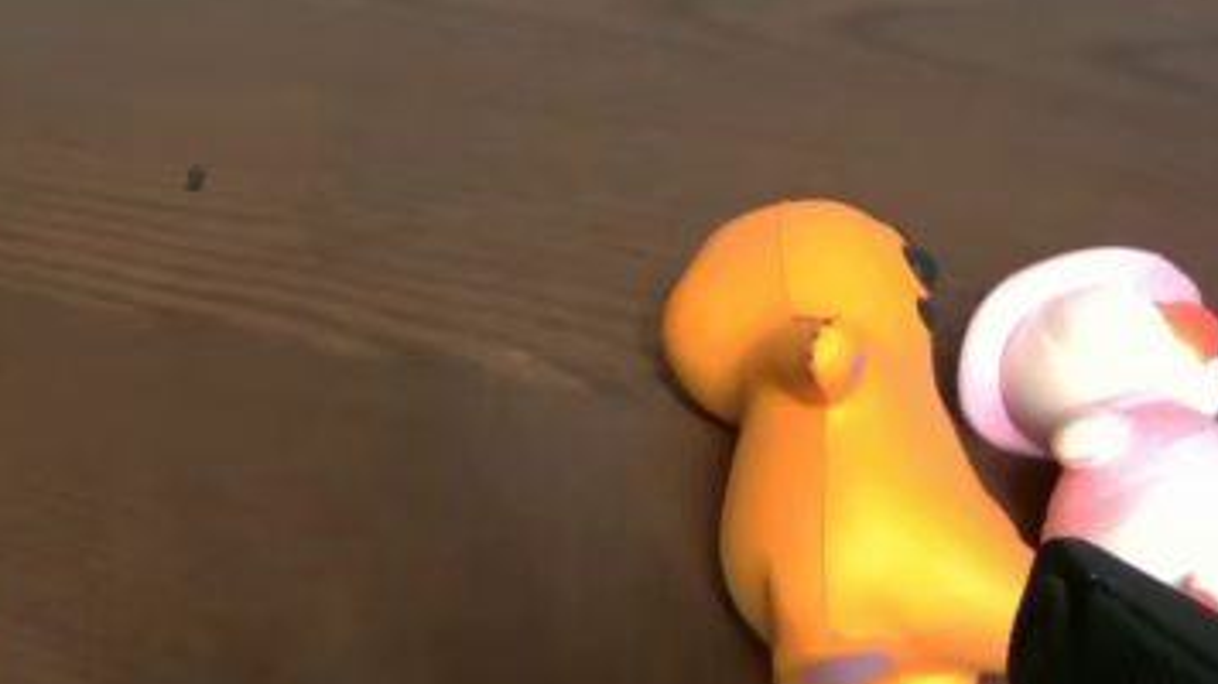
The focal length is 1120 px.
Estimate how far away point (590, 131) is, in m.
0.436
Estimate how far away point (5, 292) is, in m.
0.356
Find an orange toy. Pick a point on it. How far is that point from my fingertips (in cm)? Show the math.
Where the fingertips would meet: pixel (460, 600), depth: about 9.5 cm
Orange toy: pixel (877, 559), depth: about 22.3 cm
Ahead = object depth - fingertip depth = 22.3 - 9.5 = 12.8 cm
Right of the fingertips: about 8.3 cm
Down from the fingertips: about 3.7 cm
Straight-line distance = sqrt(ahead^2 + right^2 + down^2) = sqrt(12.8^2 + 8.3^2 + 3.7^2) = 15.7 cm
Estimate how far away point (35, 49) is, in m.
0.480
